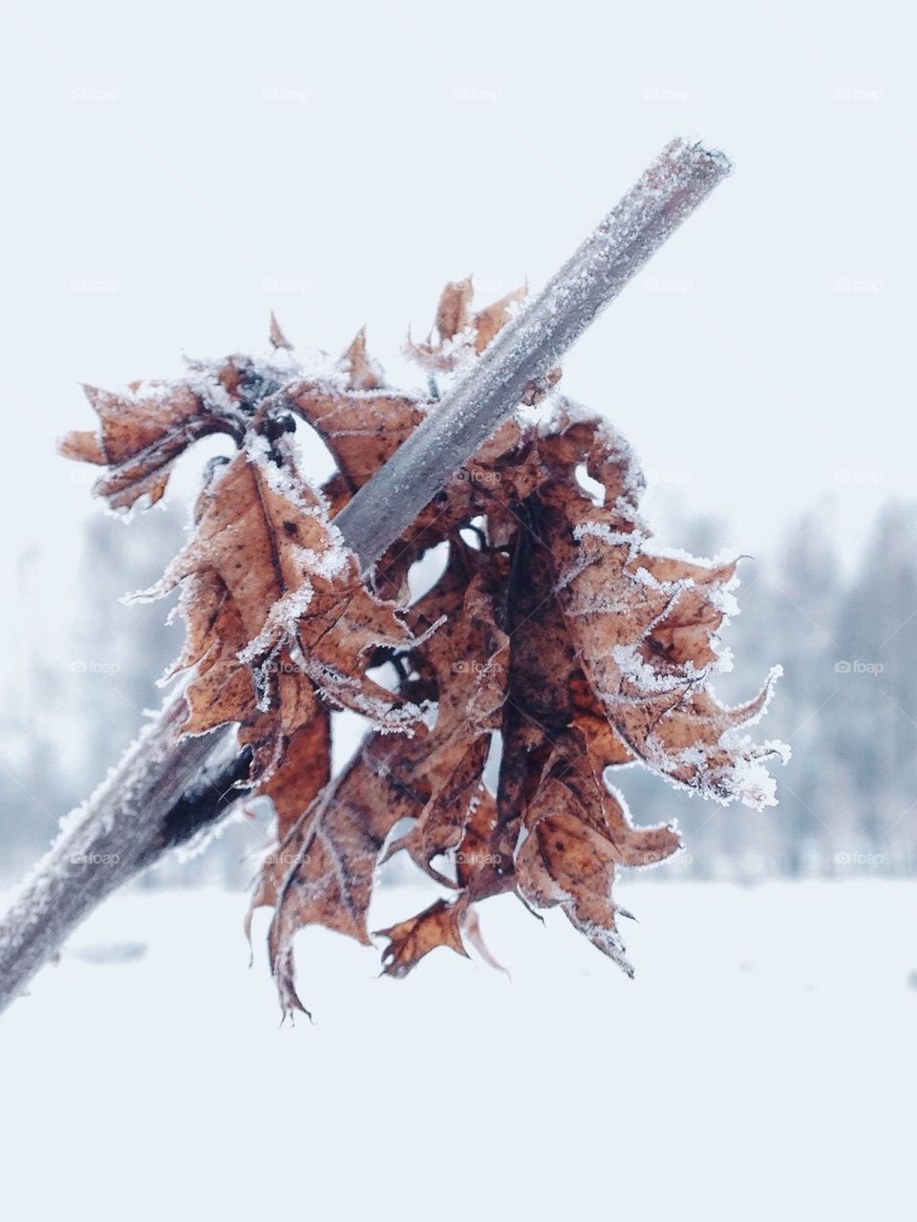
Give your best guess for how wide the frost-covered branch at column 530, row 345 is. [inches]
0.5 inches

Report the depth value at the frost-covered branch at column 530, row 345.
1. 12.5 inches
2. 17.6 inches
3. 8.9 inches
1. 12.5 inches

